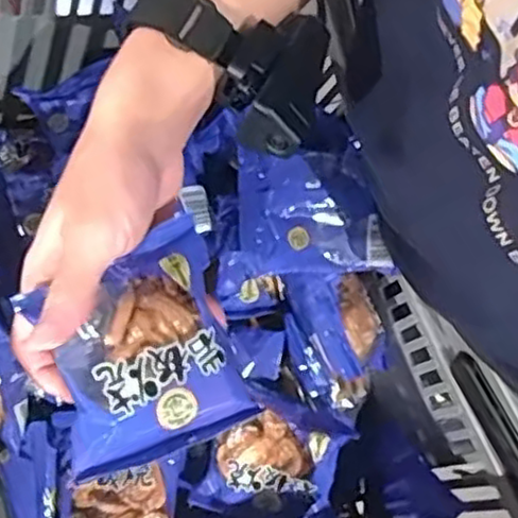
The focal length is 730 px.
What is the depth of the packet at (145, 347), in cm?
33.1
